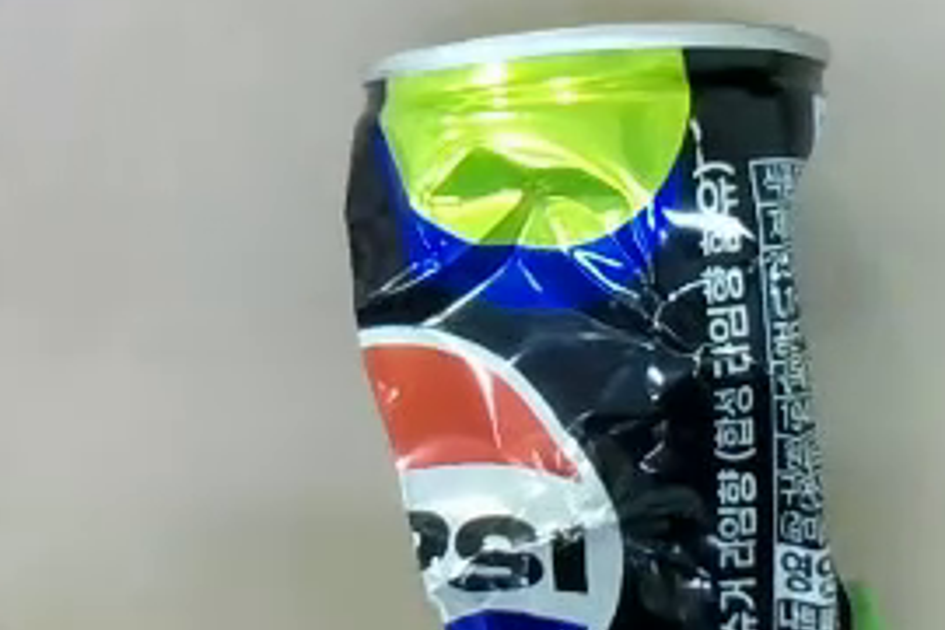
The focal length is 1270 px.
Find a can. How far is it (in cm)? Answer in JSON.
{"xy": [572, 194], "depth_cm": 12.0}
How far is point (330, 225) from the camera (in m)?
0.17
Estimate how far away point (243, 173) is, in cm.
17.3
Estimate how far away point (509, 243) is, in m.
0.12
